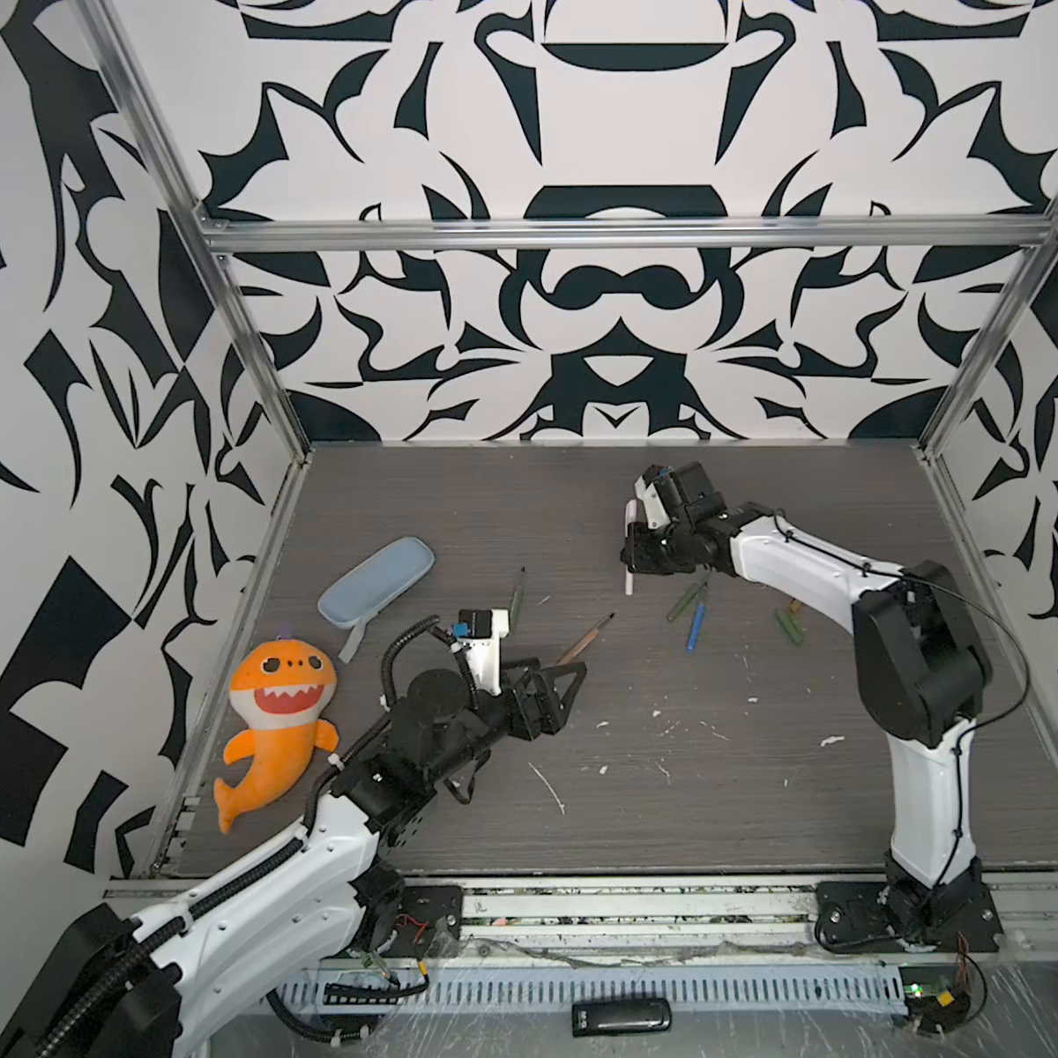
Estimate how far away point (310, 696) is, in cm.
85.5
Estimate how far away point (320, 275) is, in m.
1.034
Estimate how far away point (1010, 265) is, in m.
1.021
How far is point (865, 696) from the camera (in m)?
0.585
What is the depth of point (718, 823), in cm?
82.5
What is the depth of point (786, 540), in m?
0.671
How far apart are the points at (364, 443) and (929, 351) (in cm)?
103.6
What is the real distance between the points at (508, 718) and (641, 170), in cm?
73.7
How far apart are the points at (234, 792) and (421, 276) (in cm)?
76.1
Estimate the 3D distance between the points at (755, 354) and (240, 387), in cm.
86.3
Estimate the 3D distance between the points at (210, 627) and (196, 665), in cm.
8.7
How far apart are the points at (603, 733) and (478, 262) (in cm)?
71.6
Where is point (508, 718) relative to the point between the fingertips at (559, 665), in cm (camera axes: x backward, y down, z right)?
8.8, 3.7, -5.0
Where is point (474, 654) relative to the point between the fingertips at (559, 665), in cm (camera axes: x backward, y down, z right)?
7.5, -2.8, -8.8
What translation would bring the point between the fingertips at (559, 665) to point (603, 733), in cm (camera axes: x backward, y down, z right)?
-10.0, 11.3, 5.5
